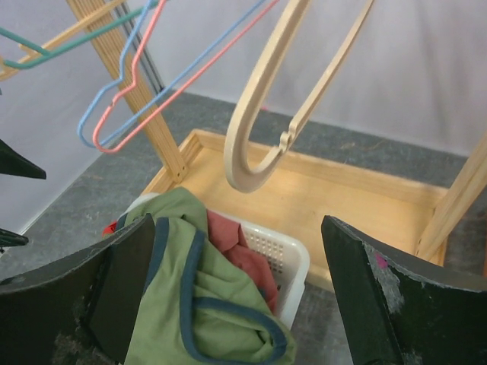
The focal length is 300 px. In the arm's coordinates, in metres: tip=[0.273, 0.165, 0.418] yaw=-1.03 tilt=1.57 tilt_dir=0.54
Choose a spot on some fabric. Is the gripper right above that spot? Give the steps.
Fabric: pixel (205, 313)
Spot straight below the gripper: (281, 342)
Error right in the picture ≈ -0.093 m
Error up in the picture ≈ 0.037 m
Picture right, in the arm's axes = (cos(yaw), sin(yaw)) = (cos(-1.03), sin(-1.03)) = (0.515, -0.857)
Picture up, in the arm's axes = (-sin(yaw), cos(yaw)) = (0.857, 0.515)
Move = error right * picture right + error up * picture up = -0.093 * (0.515, -0.857) + 0.037 * (0.857, 0.515) = (-0.016, 0.099) m
Goal = tip + move = (0.273, 0.165) + (-0.016, 0.099) = (0.257, 0.264) m
Distance to move = sqrt((-0.016)^2 + 0.099^2) = 0.100 m
Lined up (within 0.02 m)? 0.100 >= 0.02, so no
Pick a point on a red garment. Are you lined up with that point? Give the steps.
Red garment: pixel (225, 232)
Spot straight below the gripper: (281, 342)
Error right in the picture ≈ -0.073 m
Error up in the picture ≈ 0.162 m
Picture right, in the arm's axes = (cos(yaw), sin(yaw)) = (cos(-1.03), sin(-1.03)) = (0.515, -0.857)
Picture up, in the arm's axes = (-sin(yaw), cos(yaw)) = (0.857, 0.515)
Move = error right * picture right + error up * picture up = -0.073 * (0.515, -0.857) + 0.162 * (0.857, 0.515) = (0.101, 0.146) m
Goal = tip + move = (0.273, 0.165) + (0.101, 0.146) = (0.374, 0.311) m
Distance to move = sqrt(0.101^2 + 0.146^2) = 0.178 m
Lined up (within 0.02 m)? 0.178 >= 0.02, so no
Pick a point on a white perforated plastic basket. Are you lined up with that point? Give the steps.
White perforated plastic basket: pixel (286, 255)
Spot straight below the gripper: (281, 342)
Error right in the picture ≈ 0.016 m
Error up in the picture ≈ 0.139 m
Picture right, in the arm's axes = (cos(yaw), sin(yaw)) = (cos(-1.03), sin(-1.03)) = (0.515, -0.857)
Picture up, in the arm's axes = (-sin(yaw), cos(yaw)) = (0.857, 0.515)
Move = error right * picture right + error up * picture up = 0.016 * (0.515, -0.857) + 0.139 * (0.857, 0.515) = (0.127, 0.058) m
Goal = tip + move = (0.273, 0.165) + (0.127, 0.058) = (0.400, 0.223) m
Distance to move = sqrt(0.127^2 + 0.058^2) = 0.140 m
Lined up (within 0.02 m)? 0.140 >= 0.02, so no
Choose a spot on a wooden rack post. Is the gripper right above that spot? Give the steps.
Wooden rack post: pixel (109, 45)
Spot straight below the gripper: (281, 342)
Error right in the picture ≈ -0.213 m
Error up in the picture ≈ 0.378 m
Picture right, in the arm's axes = (cos(yaw), sin(yaw)) = (cos(-1.03), sin(-1.03)) = (0.515, -0.857)
Picture up, in the arm's axes = (-sin(yaw), cos(yaw)) = (0.857, 0.515)
Move = error right * picture right + error up * picture up = -0.213 * (0.515, -0.857) + 0.378 * (0.857, 0.515) = (0.214, 0.377) m
Goal = tip + move = (0.273, 0.165) + (0.214, 0.377) = (0.487, 0.542) m
Distance to move = sqrt(0.214^2 + 0.377^2) = 0.434 m
Lined up (within 0.02 m)? 0.434 >= 0.02, so no
